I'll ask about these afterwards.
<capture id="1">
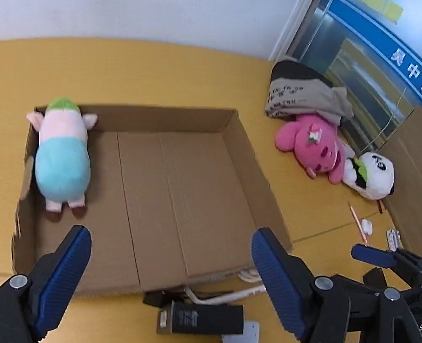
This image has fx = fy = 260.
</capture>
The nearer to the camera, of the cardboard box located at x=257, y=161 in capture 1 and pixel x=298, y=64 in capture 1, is the cardboard box located at x=257, y=161 in capture 1.
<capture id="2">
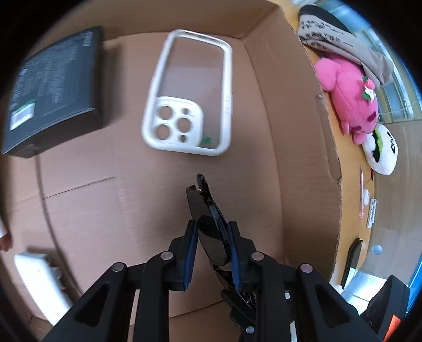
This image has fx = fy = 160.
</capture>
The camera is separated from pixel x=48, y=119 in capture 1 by three hundred fifty-one millimetres.
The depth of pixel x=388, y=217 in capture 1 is seven hundred eight millimetres.
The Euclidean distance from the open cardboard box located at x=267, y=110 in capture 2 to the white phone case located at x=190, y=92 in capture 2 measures eighty-five millimetres.
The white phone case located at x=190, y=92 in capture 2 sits one hundred thirty-three millimetres from the camera.
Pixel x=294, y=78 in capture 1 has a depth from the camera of eight hundred twenty-four millimetres.
